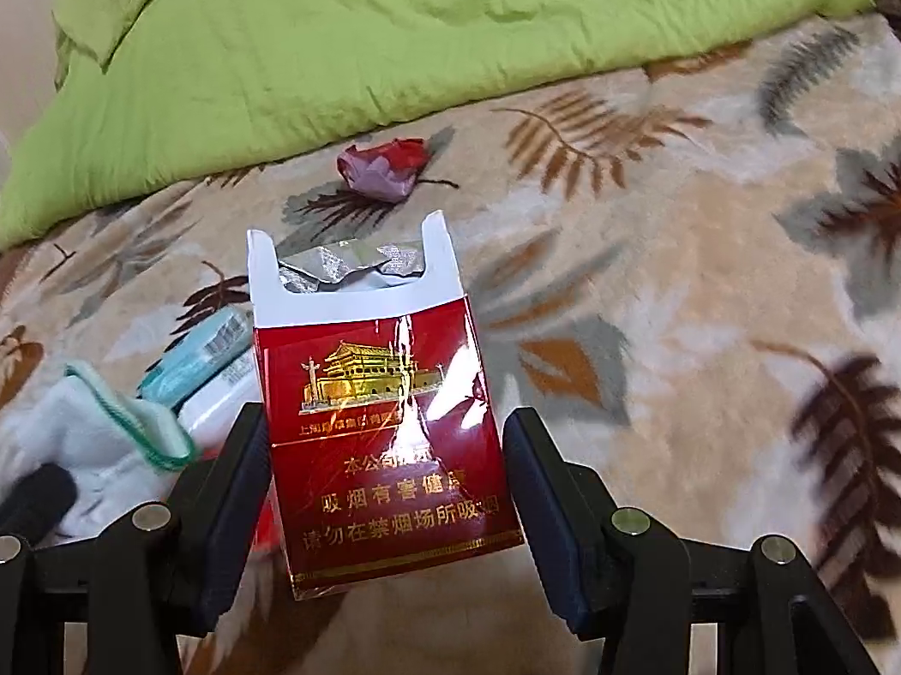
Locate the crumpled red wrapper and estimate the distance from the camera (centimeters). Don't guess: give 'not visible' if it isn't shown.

384,169, 34.7 cm

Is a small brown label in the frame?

no

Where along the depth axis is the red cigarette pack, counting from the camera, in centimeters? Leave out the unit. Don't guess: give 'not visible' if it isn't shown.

11.1

